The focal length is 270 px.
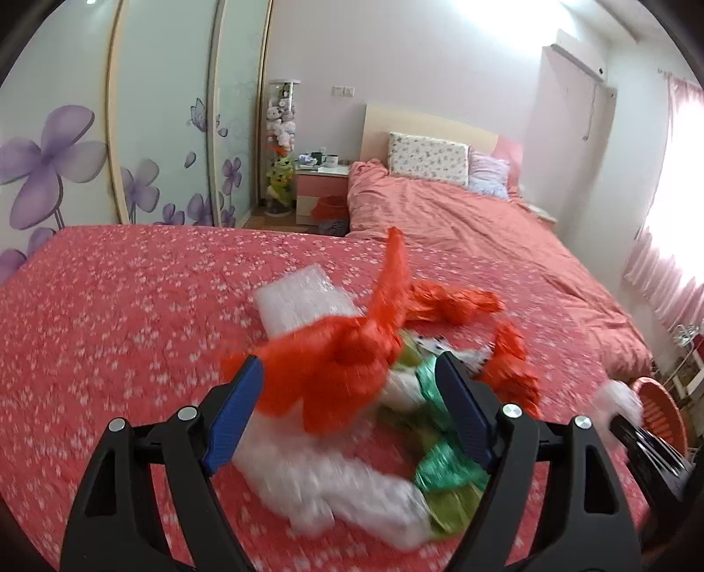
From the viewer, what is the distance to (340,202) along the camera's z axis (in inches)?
76.95

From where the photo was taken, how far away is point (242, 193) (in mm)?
1974

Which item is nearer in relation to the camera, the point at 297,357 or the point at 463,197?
the point at 297,357

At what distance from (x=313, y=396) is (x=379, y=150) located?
221.9 centimetres

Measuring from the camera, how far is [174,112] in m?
0.87

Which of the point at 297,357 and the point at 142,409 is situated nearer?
the point at 297,357

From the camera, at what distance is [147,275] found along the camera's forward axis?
0.31 meters

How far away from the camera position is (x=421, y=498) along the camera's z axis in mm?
133

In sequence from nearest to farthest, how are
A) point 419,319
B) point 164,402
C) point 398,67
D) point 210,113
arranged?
1. point 164,402
2. point 419,319
3. point 210,113
4. point 398,67

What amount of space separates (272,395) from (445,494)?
0.15 m

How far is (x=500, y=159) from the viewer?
1.97 m

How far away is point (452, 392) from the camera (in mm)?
92

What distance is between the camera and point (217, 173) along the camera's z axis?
1.45m

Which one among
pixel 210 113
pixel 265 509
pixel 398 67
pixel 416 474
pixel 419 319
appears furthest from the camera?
pixel 398 67

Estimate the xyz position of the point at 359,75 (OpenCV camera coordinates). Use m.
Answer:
(0.070, -1.735, 1.720)

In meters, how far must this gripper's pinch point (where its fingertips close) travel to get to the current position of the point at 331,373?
0.03

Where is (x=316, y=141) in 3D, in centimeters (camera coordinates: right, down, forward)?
(-29.6, -125.6, 207.8)

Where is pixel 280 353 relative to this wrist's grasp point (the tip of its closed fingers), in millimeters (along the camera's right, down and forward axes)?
(-39, 2, 15)

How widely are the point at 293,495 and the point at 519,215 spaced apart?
2.13m

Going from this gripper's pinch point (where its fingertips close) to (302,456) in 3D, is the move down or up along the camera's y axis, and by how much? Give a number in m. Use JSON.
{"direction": "down", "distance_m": 0.072}

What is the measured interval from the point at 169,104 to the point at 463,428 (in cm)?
143.3

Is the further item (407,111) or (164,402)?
(407,111)

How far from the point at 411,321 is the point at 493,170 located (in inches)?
89.87

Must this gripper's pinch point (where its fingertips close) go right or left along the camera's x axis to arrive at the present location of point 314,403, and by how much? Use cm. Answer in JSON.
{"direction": "left", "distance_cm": 2.2}

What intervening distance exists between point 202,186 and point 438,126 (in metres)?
1.85

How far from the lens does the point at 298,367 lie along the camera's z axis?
148mm

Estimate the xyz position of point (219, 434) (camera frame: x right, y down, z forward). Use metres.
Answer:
(-0.039, 0.044, 0.066)
